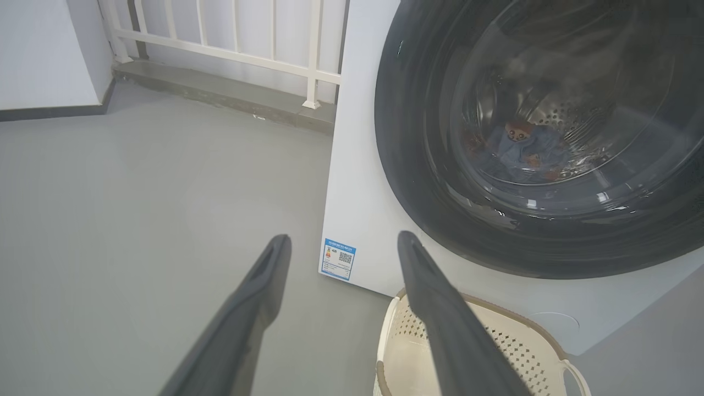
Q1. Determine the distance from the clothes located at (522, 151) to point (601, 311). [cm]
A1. I get 30 cm.

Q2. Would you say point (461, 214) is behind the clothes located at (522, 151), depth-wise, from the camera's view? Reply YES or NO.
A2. NO

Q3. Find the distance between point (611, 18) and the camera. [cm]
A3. It's about 27 cm away.

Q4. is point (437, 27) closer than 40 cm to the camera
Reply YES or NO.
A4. YES

